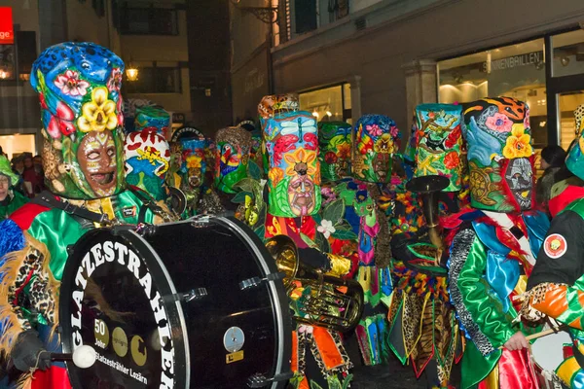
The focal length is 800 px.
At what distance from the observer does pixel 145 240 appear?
3.17 metres

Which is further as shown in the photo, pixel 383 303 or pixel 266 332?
pixel 383 303

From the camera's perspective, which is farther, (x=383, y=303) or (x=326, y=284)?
(x=383, y=303)

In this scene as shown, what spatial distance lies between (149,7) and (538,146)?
31563mm

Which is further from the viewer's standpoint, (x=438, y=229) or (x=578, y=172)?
(x=438, y=229)

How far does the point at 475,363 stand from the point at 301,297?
1.07 meters

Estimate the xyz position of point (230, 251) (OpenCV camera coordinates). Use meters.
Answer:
(-0.26, 0.24, 3.38)

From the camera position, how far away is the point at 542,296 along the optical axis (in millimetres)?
3242

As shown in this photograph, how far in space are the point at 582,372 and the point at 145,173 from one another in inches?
182

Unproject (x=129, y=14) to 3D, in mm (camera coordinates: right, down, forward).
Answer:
(-7867, -8765, 38688)

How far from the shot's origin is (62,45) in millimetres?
3850

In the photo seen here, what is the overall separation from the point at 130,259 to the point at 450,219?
214 centimetres

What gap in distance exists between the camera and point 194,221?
3475mm

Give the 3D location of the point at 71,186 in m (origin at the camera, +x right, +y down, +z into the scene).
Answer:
(-1.07, -0.04, 3.85)

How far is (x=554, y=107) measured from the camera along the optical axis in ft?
32.3

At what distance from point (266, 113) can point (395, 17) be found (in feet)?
16.1

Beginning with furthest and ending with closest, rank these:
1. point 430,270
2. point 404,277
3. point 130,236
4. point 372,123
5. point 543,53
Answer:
1. point 543,53
2. point 372,123
3. point 404,277
4. point 430,270
5. point 130,236

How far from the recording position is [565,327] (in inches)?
137

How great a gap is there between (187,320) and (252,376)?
428 millimetres

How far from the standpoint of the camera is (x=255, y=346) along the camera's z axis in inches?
129

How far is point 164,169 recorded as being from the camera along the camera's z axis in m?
7.30

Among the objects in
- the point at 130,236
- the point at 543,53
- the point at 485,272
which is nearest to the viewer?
the point at 130,236

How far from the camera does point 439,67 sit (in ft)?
42.2
